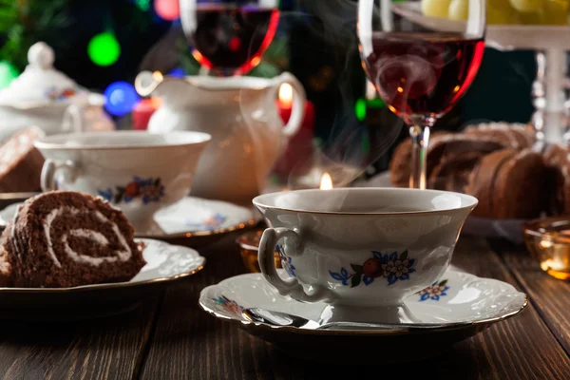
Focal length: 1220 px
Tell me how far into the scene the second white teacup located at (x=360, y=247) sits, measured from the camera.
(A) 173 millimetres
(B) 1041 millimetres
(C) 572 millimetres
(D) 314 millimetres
(C) 572 millimetres
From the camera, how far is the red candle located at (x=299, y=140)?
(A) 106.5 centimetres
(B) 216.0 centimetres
(A) 106.5 centimetres
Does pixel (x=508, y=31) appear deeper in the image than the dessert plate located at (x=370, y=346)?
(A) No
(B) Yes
(B) Yes
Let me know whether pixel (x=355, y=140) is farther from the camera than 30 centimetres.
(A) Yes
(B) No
(A) Yes
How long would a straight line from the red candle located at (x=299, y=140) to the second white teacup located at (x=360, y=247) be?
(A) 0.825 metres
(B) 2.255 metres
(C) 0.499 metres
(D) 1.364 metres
(C) 0.499 metres
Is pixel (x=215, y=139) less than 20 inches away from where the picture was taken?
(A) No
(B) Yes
(A) No
